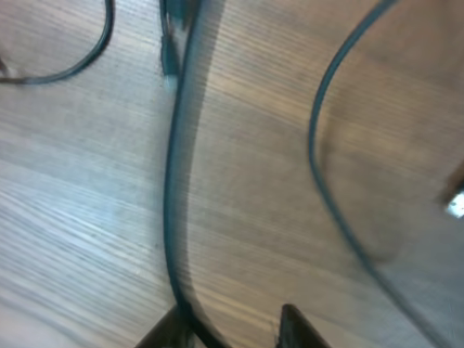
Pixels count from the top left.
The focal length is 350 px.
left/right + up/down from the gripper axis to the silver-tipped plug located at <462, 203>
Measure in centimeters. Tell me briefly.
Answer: It's 13.4 centimeters right and 2.4 centimeters down.
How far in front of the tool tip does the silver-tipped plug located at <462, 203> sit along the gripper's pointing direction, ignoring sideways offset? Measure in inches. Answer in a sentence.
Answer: Moving straight along its axis, the tool tip reaches the level of the silver-tipped plug located at <462, 203> after 4.6 inches.
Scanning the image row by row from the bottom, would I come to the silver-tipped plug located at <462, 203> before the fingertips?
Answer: No.
